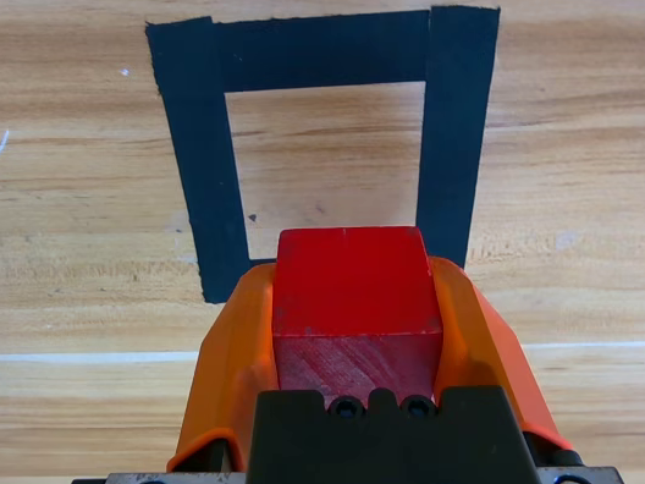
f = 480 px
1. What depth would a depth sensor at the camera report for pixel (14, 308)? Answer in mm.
198
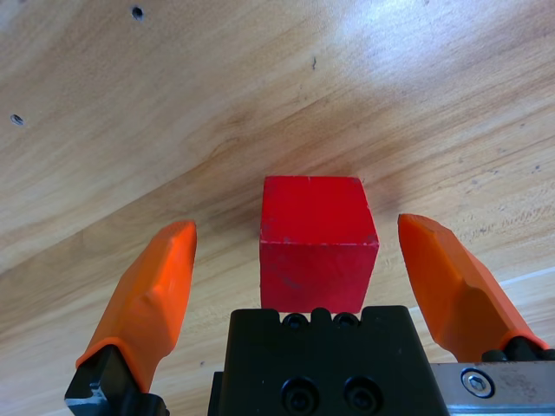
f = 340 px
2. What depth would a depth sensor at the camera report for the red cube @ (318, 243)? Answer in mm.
108
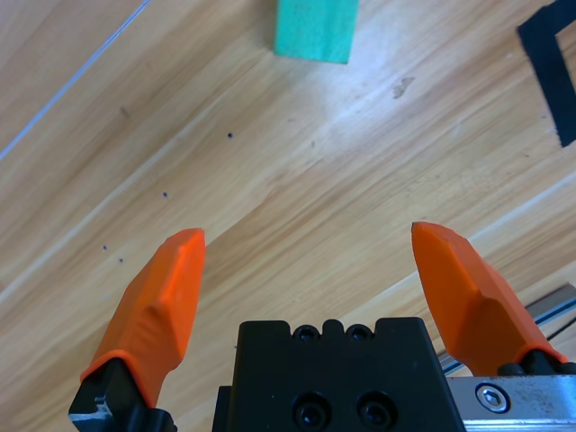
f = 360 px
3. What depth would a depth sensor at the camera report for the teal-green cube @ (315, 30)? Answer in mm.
182
